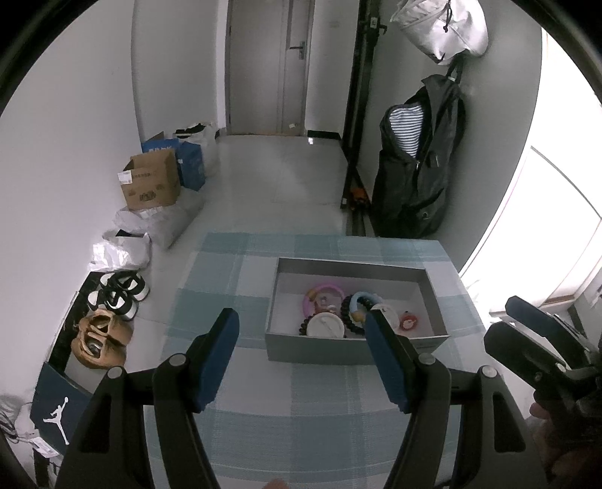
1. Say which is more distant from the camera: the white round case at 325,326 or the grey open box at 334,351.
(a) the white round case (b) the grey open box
(a) the white round case
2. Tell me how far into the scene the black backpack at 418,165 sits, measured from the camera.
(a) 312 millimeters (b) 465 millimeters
(b) 465 millimeters
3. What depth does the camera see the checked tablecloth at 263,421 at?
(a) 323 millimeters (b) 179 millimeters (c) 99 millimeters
(b) 179 millimeters
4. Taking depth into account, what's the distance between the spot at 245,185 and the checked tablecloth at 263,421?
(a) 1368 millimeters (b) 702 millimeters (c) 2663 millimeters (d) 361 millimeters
(a) 1368 millimeters
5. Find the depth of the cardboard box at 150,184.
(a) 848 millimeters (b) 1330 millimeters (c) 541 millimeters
(a) 848 millimeters
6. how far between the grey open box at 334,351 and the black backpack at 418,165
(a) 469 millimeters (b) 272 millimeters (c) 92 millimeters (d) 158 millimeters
(a) 469 millimeters
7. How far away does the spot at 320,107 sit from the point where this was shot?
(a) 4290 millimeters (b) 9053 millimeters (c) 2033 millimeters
(c) 2033 millimeters
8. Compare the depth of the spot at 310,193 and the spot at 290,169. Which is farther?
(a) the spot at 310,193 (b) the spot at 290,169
(b) the spot at 290,169
